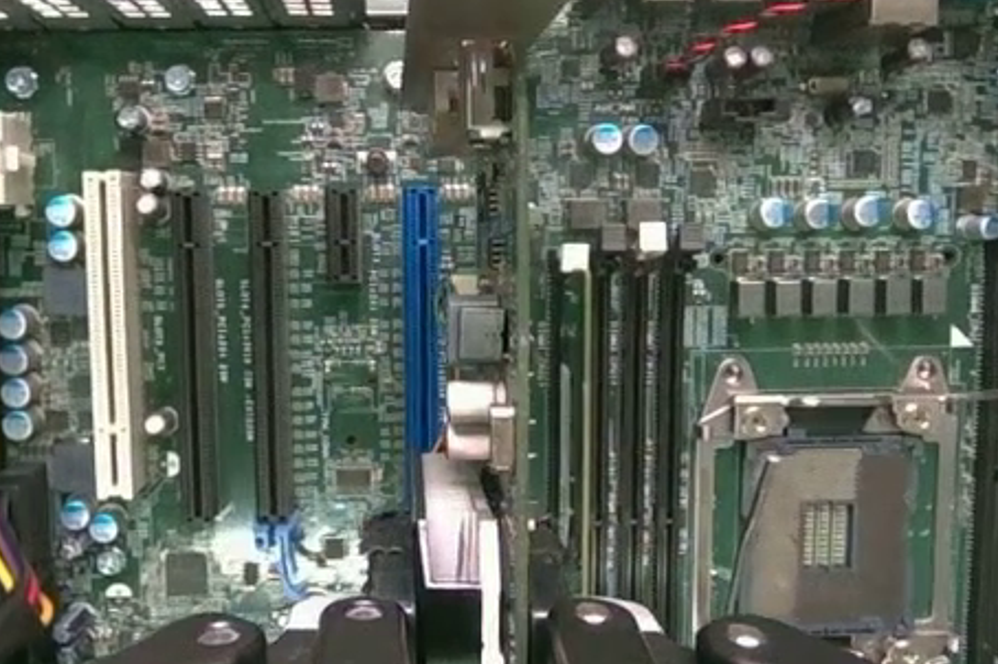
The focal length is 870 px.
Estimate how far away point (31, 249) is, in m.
0.230
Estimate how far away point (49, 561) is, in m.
0.234
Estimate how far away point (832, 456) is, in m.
0.243
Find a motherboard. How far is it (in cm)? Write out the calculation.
Position in the image: (258, 315)
Endpoints: (1, 309), (983, 333)
Size in the image = sqrt((983 - 1)**2 + (333 - 309)**2) = 982 px
Physical size ~ 27.2 cm
Depth = focal length * physical size / size in the image = 870 * 27.2 / 982 = 24.1 cm
